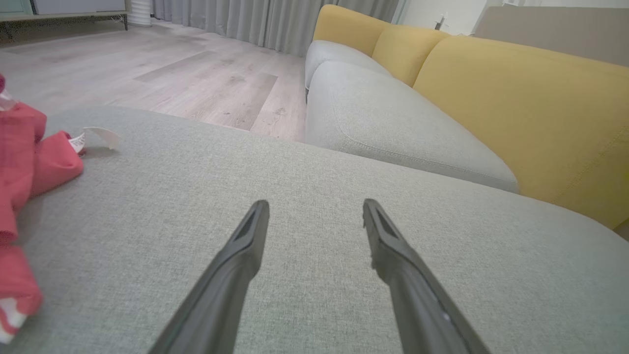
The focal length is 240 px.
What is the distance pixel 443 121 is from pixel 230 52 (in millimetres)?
2364

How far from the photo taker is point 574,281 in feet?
0.84

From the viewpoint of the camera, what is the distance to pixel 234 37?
315.1 cm

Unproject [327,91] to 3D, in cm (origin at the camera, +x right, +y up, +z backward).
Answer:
(4.6, 35.8, -89.4)

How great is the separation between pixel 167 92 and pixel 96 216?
139.1 cm

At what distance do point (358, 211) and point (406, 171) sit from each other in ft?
0.62

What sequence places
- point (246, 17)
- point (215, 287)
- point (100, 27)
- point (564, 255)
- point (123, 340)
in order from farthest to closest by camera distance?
point (246, 17) → point (100, 27) → point (564, 255) → point (123, 340) → point (215, 287)

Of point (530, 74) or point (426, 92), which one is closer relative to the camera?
point (530, 74)

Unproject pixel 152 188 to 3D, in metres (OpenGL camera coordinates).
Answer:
(-0.148, 0.000, -0.216)

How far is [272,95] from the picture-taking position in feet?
5.56

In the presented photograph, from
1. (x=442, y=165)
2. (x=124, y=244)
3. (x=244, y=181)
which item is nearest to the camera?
(x=124, y=244)

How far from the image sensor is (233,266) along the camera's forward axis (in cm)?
7.1

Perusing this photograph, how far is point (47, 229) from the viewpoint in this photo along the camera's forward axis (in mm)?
161

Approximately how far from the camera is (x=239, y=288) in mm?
70

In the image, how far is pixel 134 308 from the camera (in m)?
0.14

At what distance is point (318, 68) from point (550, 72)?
3.450 feet

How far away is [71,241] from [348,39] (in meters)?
2.79

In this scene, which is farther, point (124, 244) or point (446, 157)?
point (446, 157)

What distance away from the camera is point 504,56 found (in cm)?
85.4

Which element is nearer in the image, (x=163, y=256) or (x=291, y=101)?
(x=163, y=256)

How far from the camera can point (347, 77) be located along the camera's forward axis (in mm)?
1001

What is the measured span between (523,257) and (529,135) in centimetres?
63.0

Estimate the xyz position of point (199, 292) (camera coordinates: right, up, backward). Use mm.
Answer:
(-30, -27, -61)
